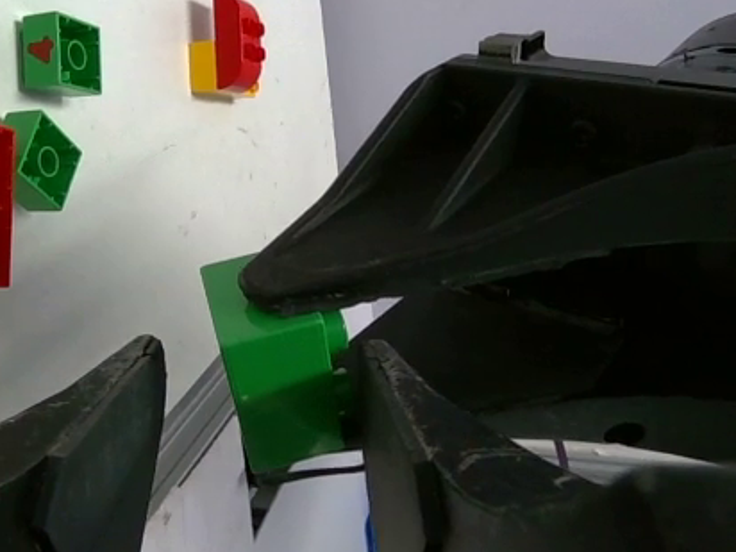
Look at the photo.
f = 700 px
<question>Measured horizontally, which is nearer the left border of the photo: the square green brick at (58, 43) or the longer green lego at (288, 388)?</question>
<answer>the square green brick</answer>
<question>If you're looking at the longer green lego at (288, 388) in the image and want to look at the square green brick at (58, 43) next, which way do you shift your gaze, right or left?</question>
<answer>left</answer>
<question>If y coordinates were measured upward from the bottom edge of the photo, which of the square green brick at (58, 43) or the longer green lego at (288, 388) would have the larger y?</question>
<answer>the square green brick</answer>
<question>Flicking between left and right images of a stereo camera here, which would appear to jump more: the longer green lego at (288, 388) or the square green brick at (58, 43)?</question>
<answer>the longer green lego</answer>
